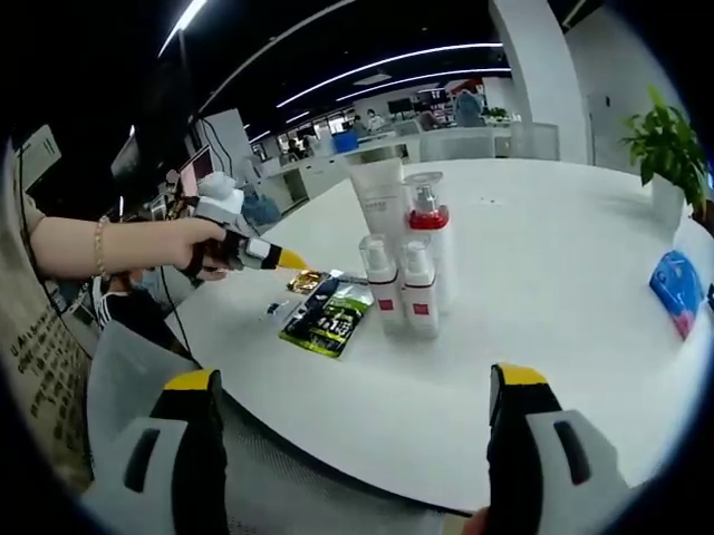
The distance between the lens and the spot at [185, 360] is 0.303 meters.
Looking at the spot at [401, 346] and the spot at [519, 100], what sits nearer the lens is the spot at [401, 346].
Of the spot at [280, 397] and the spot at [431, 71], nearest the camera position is the spot at [280, 397].
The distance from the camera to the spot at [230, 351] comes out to 0.321 meters.
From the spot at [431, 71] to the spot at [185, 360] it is 6.112 meters.
